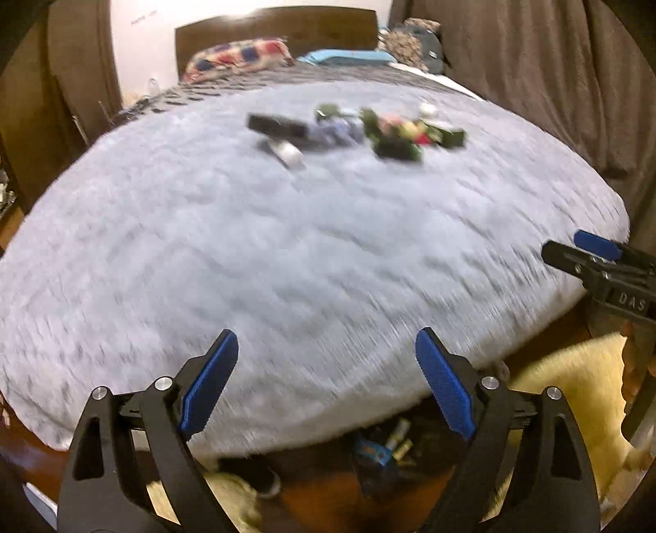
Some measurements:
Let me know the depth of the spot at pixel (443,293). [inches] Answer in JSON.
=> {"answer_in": 6.1}
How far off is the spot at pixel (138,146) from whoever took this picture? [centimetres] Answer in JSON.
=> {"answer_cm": 33.2}
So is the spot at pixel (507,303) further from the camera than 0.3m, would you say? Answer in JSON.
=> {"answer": false}
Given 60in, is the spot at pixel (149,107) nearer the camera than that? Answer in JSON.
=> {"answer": true}
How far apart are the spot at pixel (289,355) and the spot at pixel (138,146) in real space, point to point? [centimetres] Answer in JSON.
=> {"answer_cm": 47.3}
